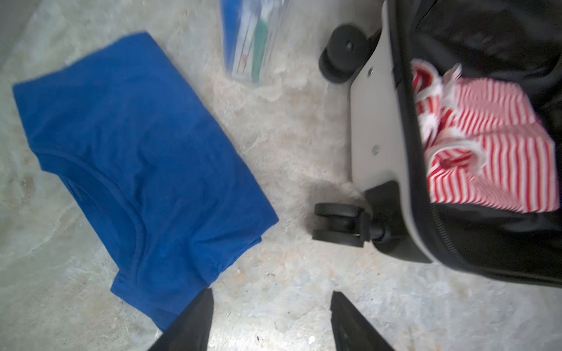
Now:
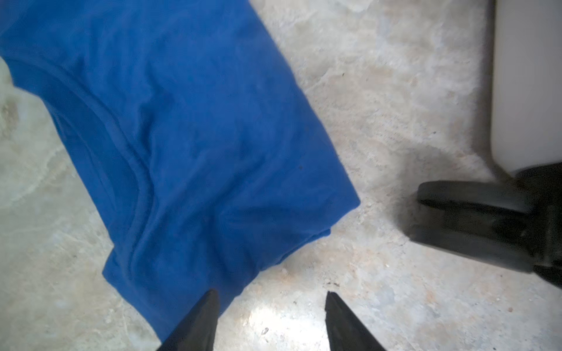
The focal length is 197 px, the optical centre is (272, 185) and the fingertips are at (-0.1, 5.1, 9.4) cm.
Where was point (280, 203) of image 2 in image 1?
[229, 227]
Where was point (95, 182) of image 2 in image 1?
[103, 228]
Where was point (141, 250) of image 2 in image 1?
[143, 267]
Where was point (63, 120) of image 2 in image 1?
[80, 189]
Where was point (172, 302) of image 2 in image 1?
[165, 298]
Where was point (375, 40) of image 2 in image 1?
[284, 118]
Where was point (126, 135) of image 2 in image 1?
[125, 195]
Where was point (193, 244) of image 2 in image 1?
[176, 259]
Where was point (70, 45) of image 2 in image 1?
[81, 140]
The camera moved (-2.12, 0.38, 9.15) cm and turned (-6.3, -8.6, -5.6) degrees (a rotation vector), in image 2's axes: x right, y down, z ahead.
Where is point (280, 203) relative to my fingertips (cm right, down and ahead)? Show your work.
In image 1: (229, 227)
Lens distortion: small
With the camera's turn undone = (229, 227) rotated by (6.3, 8.6, 5.6) degrees = (257, 201)
Parallax in x = 257 - 280 = -23 px
Pixels from centre = 257 - 272 = -15 px
Depth = (focal length * move right - pixels from centre * move ahead) / parallax = (197 * (-2.12) - (-15) * 9.15) / (-23) = (-417.64 - (-137.25)) / (-23) = -280.39 / (-23) = 12.2 cm
Right of the camera = (x - centre x) * depth / focal length = (280 - 272) * 12.2 / 197 = 0.5 cm
Down from the camera = (y - centre y) * depth / focal length = (203 - 185) * 12.2 / 197 = 1.1 cm
From the fingertips = (right, down, depth) - fingertips = (0.5, 1.1, 12.2) - (-0.1, 5.1, 9.4) = (0.6, -4.0, 2.8) cm
If I closed now, would that point be between the fingertips? no
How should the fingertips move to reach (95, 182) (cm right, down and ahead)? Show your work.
In image 1: (103, 228)
Lens distortion: small
With the camera's turn undone = (103, 228) rotated by (6.3, 8.6, 5.6) degrees = (149, 189)
Parallax in x = 149 - 95 = 54 px
Pixels from centre = 149 - 272 = -123 px
Depth = (focal length * move right - pixels from centre * move ahead) / parallax = (197 * (-2.12) - (-123) * 9.15) / 54 = (-417.64 - (-1125.45)) / 54 = 707.81 / 54 = 13.1 cm
Right of the camera = (x - centre x) * depth / focal length = (95 - 272) * 13.1 / 197 = -11.8 cm
Down from the camera = (y - centre y) * depth / focal length = (182 - 185) * 13.1 / 197 = -0.2 cm
From the fingertips = (right, down, depth) - fingertips = (-11.8, -0.2, 13.1) - (-0.1, 5.1, 9.4) = (-11.7, -5.3, 3.7) cm
If I closed now, would that point be between the fingertips? no
